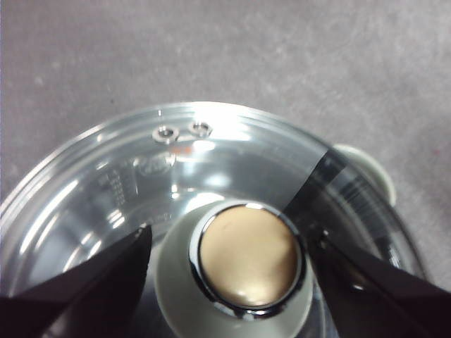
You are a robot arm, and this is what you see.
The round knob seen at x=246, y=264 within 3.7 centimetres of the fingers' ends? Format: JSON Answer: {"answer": true}
